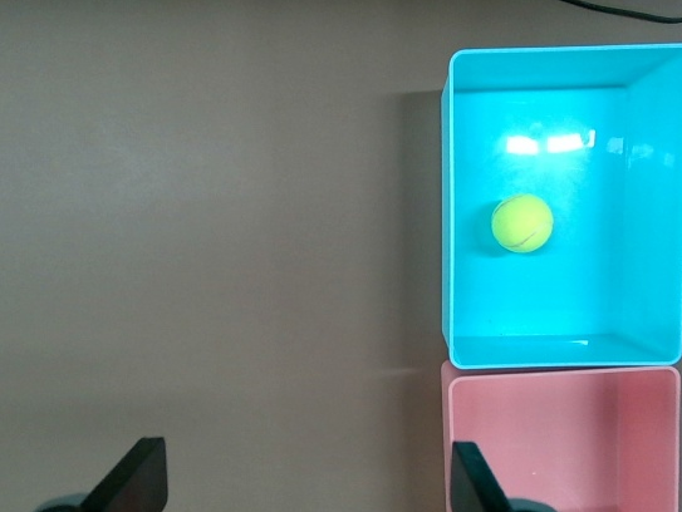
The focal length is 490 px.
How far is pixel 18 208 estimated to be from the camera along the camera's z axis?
0.60 meters

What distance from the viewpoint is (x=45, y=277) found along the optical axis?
1.996ft

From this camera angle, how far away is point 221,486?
616mm

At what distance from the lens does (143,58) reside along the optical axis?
589mm

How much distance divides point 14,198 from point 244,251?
294 mm

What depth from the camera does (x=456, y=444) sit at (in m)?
0.14

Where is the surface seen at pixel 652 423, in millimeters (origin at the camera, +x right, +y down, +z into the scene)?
(352, 189, 534)

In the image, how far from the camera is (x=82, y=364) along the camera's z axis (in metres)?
0.61

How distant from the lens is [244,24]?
583 mm

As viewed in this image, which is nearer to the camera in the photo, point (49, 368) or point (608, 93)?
point (608, 93)

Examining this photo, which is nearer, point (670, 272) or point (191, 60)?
point (670, 272)

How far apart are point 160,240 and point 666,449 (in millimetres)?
628

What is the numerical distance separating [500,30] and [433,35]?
0.256ft

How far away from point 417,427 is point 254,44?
50.8cm

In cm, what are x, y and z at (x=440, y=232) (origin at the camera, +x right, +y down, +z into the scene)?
(12.0, -2.8, 59.0)

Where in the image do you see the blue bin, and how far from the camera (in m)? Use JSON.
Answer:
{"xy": [568, 53], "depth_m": 0.480}

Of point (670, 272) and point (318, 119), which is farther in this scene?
point (318, 119)

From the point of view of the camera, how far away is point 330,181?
591mm
